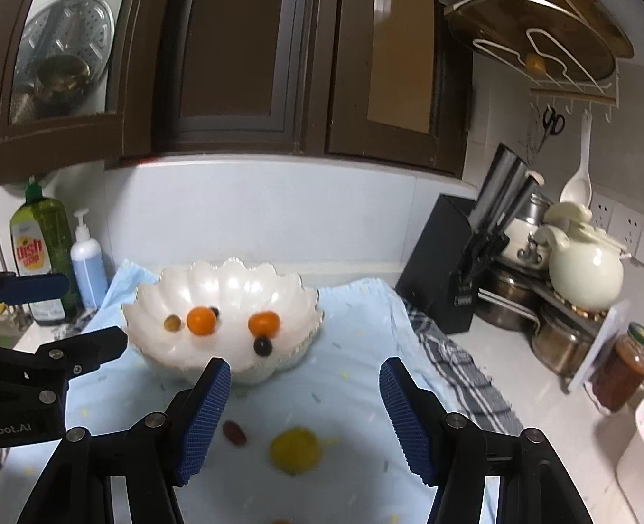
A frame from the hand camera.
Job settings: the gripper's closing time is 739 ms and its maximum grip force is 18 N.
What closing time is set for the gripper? The gripper's closing time is set to 739 ms.
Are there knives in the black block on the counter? Yes, there are.
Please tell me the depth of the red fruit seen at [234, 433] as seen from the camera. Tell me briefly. Depth: 0.253 m.
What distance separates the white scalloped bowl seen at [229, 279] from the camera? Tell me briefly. Approximately 0.498 m.
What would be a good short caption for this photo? Robot gripper facing a fruit bowl on a kitchen counter
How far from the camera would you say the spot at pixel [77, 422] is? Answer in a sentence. Its depth is about 0.209 m.
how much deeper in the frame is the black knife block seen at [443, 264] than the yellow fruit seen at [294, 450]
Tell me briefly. Roughly 0.240 m farther from the camera.
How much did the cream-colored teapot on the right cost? The photo doesn't show what the teapot cost, so I can't tell.
